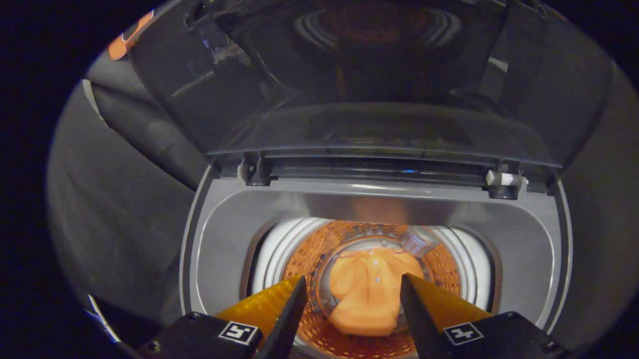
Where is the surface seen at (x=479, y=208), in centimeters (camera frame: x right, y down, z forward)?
(12.6, 2.4, 12.9)

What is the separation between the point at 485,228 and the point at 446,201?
69mm

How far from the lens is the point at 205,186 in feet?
0.655

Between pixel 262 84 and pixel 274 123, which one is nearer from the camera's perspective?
pixel 262 84

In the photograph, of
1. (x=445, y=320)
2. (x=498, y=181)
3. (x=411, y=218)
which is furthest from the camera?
(x=411, y=218)

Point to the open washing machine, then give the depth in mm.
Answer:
[216,253], 197 mm

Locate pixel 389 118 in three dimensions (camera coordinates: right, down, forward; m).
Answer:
(0.044, -0.048, 0.128)

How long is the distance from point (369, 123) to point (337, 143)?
0.106ft

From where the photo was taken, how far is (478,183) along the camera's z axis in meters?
0.130

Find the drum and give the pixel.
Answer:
(436, 269)

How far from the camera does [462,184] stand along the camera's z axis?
0.446 feet

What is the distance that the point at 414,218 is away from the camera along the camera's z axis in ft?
0.558

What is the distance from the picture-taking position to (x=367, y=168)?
0.166 metres

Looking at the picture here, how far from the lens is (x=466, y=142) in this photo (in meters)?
0.121

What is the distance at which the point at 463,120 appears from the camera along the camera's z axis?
0.108 metres

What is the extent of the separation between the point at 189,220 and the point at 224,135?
0.105 m

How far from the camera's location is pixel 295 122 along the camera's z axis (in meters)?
0.149

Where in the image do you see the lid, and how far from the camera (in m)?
(365,58), 0.093 m

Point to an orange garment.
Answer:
[365, 298]

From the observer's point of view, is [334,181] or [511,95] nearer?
[511,95]

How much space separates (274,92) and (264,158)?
7.6cm
